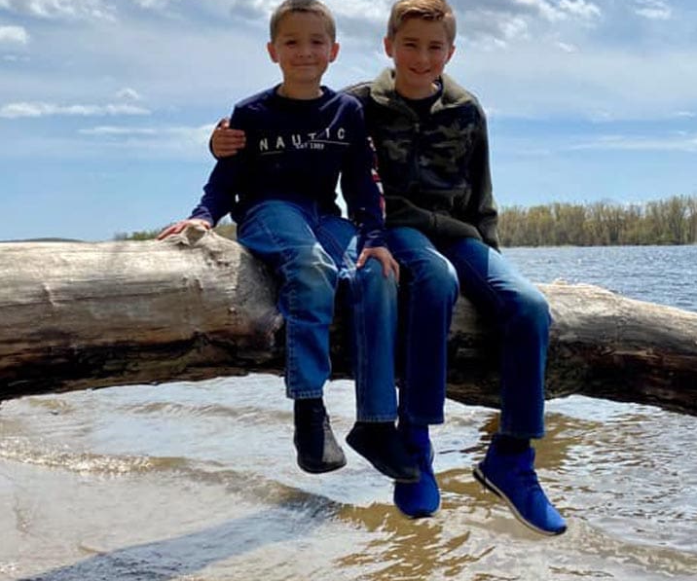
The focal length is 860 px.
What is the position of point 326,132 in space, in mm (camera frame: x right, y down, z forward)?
(-93, -678, 3661)

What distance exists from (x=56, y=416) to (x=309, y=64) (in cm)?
853

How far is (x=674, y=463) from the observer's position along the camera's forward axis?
25.5 feet

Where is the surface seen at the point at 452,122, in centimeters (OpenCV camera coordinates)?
(46, -75, 376)

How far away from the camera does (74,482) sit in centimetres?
746

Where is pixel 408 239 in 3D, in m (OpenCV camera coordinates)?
(0.25, -0.21, 3.61)

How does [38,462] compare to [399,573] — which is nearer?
[399,573]

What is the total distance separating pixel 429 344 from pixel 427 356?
0.05 metres

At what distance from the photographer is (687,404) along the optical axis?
171 inches

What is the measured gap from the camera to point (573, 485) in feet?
23.5

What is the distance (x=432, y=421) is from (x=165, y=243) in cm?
131

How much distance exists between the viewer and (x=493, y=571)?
17.1 feet

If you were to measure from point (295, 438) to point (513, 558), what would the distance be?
2.58 meters

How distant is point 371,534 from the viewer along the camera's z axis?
5.93 meters

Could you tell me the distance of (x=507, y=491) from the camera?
3.57 metres

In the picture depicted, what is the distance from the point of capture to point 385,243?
11.7 feet

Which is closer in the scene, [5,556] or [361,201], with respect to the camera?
[361,201]

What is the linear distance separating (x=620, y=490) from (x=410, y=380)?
13.7 feet

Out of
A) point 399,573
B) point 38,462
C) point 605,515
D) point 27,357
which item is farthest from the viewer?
point 38,462

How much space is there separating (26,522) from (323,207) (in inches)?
152

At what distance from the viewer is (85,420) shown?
414 inches

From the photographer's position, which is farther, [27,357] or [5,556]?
[5,556]

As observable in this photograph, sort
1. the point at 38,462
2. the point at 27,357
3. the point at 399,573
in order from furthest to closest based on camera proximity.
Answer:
the point at 38,462 → the point at 399,573 → the point at 27,357
